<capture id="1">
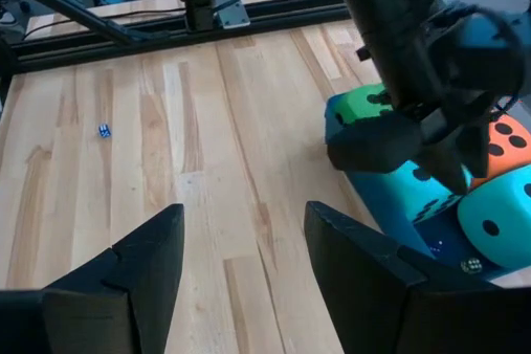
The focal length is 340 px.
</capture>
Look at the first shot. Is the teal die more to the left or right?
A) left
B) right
B

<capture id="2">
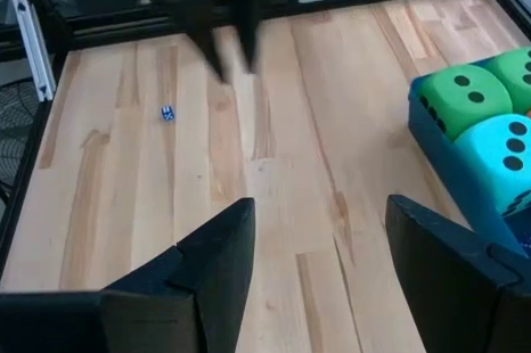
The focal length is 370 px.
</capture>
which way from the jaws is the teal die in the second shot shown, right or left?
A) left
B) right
B

